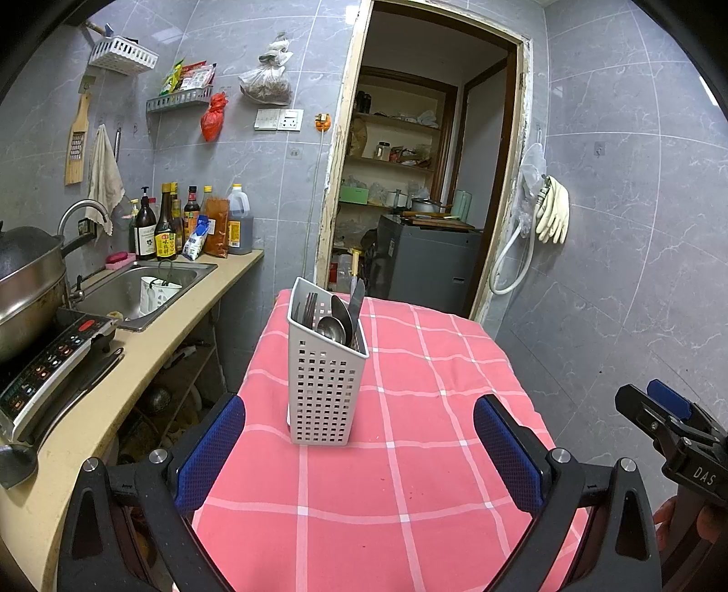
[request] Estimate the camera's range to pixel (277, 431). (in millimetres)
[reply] about 302 millimetres
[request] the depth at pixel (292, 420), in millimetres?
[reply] about 285 millimetres
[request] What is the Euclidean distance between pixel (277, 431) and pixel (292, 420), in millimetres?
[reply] about 36 millimetres
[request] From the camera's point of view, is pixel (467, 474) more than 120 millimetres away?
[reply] yes
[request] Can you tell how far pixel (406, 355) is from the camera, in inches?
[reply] about 19.8 inches
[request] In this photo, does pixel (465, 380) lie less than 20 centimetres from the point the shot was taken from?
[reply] no
